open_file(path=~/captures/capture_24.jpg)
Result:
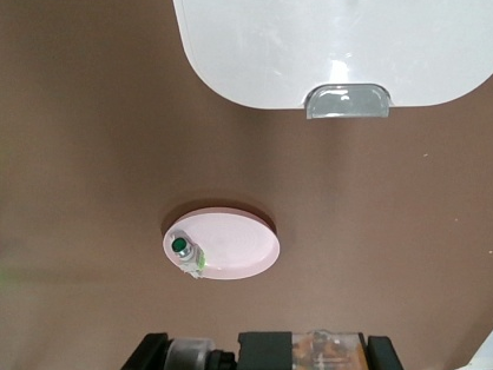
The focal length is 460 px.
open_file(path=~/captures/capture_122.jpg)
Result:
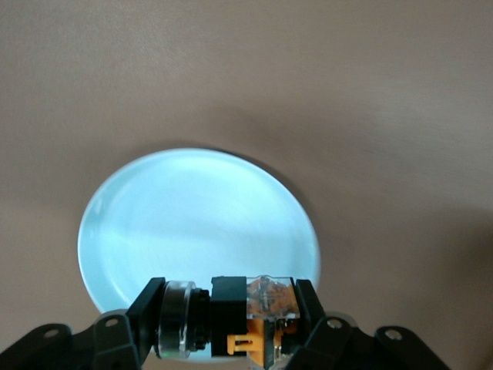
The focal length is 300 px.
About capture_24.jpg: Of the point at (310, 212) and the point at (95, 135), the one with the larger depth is the point at (310, 212).
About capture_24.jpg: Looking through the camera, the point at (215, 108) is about 21.5 inches away.
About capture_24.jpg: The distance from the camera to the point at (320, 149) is 23.2 inches.
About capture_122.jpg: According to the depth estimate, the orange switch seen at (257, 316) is 4.9 inches from the camera.
